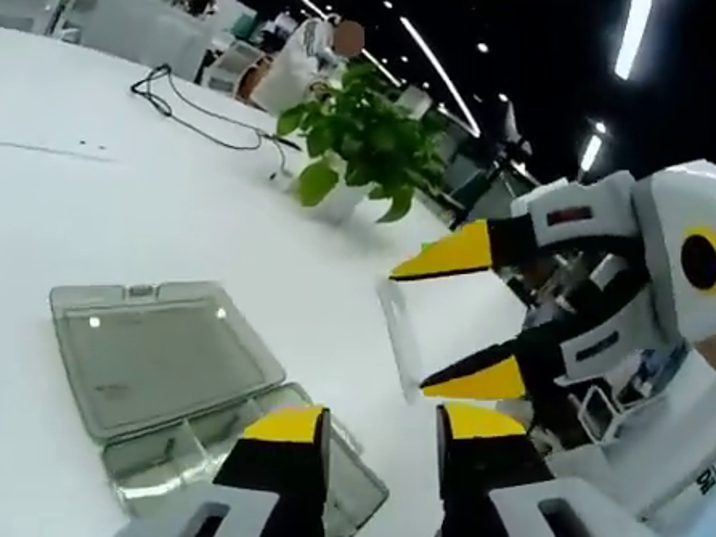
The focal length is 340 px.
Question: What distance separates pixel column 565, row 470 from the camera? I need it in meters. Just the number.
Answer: 0.256

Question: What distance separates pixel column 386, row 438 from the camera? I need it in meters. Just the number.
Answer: 0.320

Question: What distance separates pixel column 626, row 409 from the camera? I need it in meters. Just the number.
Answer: 1.659

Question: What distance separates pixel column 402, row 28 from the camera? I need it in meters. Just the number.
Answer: 4.294

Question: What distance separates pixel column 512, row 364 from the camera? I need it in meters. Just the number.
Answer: 0.135

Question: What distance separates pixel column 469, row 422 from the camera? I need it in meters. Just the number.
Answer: 0.093

